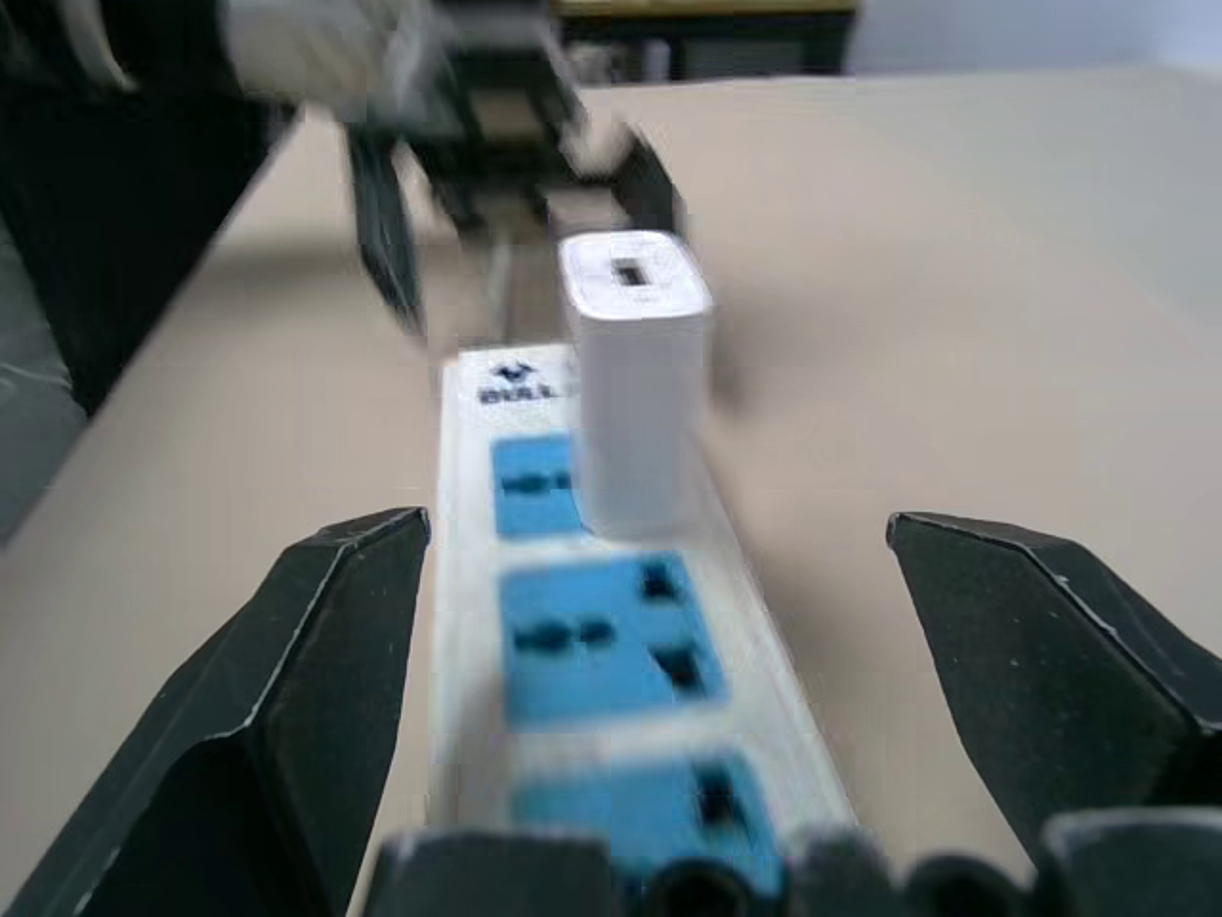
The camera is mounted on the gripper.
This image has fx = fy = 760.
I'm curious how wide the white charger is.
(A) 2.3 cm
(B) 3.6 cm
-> A
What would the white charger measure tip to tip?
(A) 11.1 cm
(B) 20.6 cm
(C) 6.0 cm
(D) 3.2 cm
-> C
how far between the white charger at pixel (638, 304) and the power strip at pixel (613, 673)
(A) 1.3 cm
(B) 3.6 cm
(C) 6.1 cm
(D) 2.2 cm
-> C
